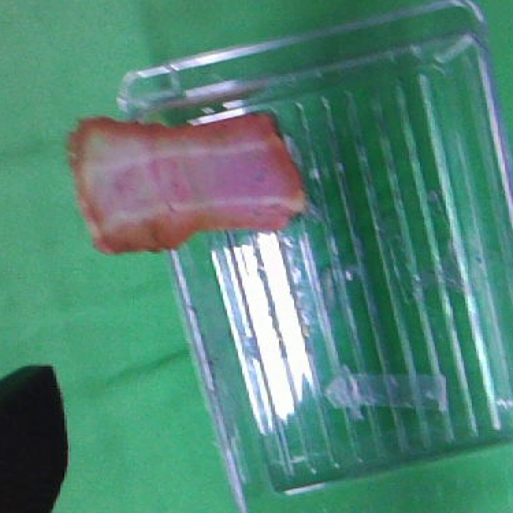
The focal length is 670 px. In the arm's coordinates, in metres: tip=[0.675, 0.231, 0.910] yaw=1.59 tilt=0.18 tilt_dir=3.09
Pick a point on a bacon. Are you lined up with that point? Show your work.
Bacon: pixel (158, 185)
Where the gripper would land: (320, 229)
Offset right in the picture ≈ -0.060 m
Offset up in the picture ≈ 0.024 m
Picture right, in the arm's axes = (cos(yaw), sin(yaw)) = (cos(1.59), sin(1.59)) = (-0.019, 1.000)
Picture up, in the arm's axes = (-sin(yaw), cos(yaw)) = (-1.000, -0.019)
Move = offset right * picture right + offset up * picture up = -0.060 * (-0.019, 1.000) + 0.024 * (-1.000, -0.019) = (-0.023, -0.060) m
Target = tip + move = (0.675, 0.231) + (-0.023, -0.060) = (0.652, 0.171) m
Distance to move = sqrt((-0.023)^2 + (-0.060)^2) = 0.064 m
Lined up (within 0.02 m)? 0.064 >= 0.02, so no
